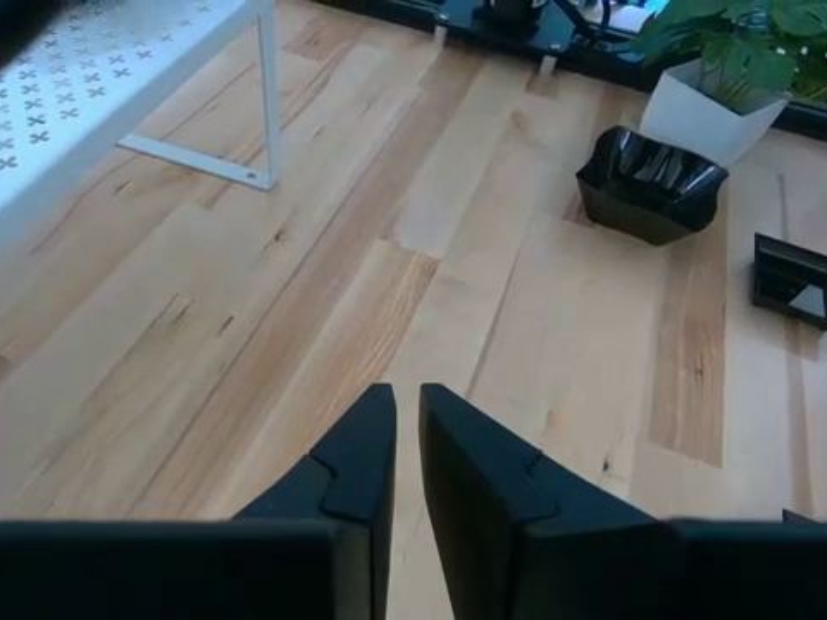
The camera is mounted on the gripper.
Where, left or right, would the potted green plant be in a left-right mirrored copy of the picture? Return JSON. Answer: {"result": "left"}
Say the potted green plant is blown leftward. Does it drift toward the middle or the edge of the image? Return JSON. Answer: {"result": "the middle"}
